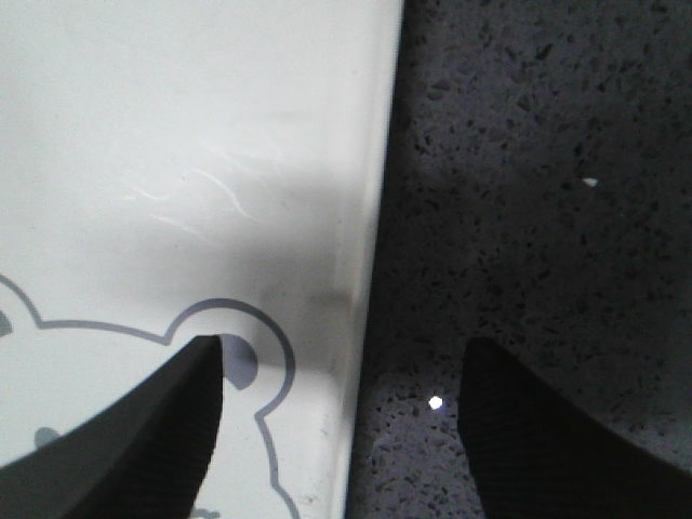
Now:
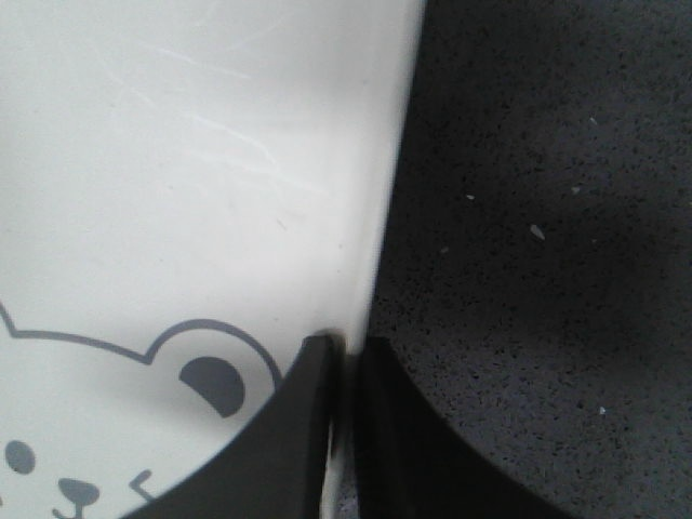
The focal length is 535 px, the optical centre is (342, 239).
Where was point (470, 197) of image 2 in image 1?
[591, 182]
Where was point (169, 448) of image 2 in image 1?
out of view
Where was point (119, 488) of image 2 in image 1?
out of view
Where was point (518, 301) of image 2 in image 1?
[673, 350]
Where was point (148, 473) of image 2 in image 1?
out of view
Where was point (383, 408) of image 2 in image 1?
on the gripper
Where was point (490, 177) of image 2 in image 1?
[628, 144]
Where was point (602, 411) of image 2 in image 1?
out of view
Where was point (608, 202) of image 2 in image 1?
out of view
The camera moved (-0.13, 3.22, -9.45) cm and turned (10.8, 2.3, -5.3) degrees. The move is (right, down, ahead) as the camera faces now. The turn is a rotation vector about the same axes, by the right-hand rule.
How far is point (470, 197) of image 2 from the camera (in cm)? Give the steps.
Same point in image 1: (591, 182)
Lens distortion: small
With the camera's turn undone = (591, 182) rotated by (-10.8, -2.3, 5.3) degrees = (565, 305)
Parallax in y = 305 − 197 = 108 px
Pixels from centre = 305 − 239 = 66 px
Depth = (focal length × move down − pixels from centre × move ahead) ÷ parallax = (535 × 3.22 − 66 × (-9.45)) ÷ 108 = (1722.7 − (-623.7)) ÷ 108 = 2346.4 ÷ 108 = 21.7 cm
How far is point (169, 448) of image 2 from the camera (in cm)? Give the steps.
Same point in image 1: out of view, so can't triangulate
Depth by eye ≈ 13.4 cm
